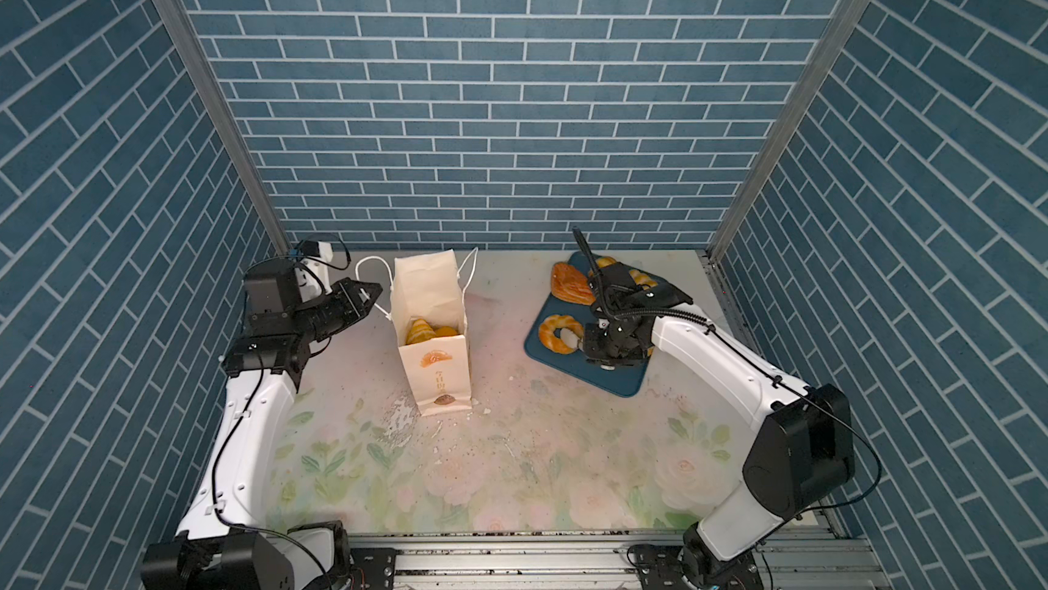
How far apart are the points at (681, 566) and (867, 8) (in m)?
1.019
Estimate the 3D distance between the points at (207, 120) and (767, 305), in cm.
131.9
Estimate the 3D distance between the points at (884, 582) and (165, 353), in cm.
129.2
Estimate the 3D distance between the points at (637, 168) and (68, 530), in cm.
121.7
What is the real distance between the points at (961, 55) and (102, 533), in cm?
141.3
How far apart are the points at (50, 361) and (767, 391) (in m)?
0.876
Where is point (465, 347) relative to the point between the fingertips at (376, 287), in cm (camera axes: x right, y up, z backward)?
15.2, -10.2, 0.6
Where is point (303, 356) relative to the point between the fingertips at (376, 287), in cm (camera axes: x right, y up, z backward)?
-4.7, -9.0, 19.8
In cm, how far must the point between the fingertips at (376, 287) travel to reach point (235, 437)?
35.6
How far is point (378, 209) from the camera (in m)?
1.184
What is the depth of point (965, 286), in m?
0.623
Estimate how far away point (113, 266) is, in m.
0.690
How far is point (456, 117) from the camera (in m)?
0.980
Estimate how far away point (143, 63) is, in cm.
76.5
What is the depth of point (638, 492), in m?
0.841
